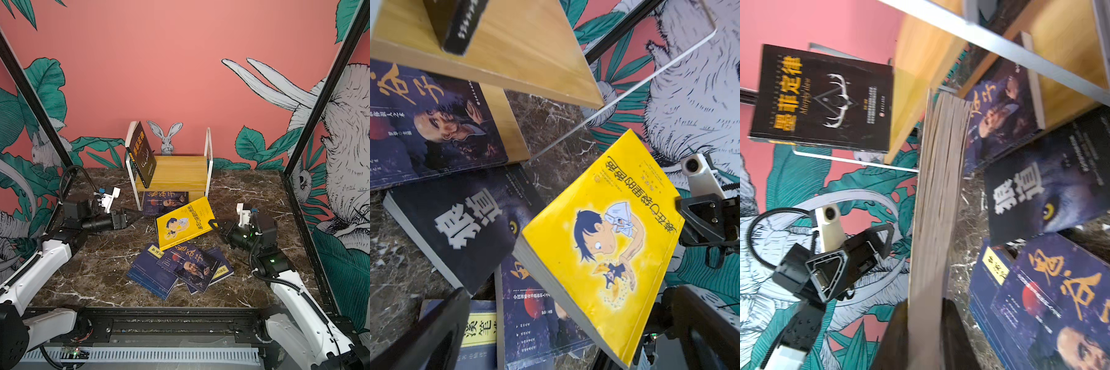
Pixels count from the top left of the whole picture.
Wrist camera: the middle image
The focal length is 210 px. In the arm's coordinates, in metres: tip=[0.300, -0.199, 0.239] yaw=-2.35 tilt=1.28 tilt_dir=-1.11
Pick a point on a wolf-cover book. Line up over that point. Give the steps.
Wolf-cover book: at (458, 224)
Spot straight below the gripper: (418, 328)
Gap right in the image ≈ 0.012 m
Gap up in the image ≈ 0.109 m
Image right, in the arm's axes = (cos(yaw), sin(yaw)) = (cos(-2.35), sin(-2.35)) = (-0.703, -0.711)
Image up, in the arm's axes = (-sin(yaw), cos(yaw)) = (0.711, -0.703)
Move = gap right · image right + gap up · image up = 0.012 · (-0.703, -0.711) + 0.109 · (0.711, -0.703) = (0.069, -0.085) m
Target = tip + move = (0.300, -0.199) + (0.069, -0.085) = (0.369, -0.284) m
Distance to move = √(0.069² + (-0.085)²) = 0.109 m
Already lined up (within 0.02 m)? 0.109 ≥ 0.02, so no
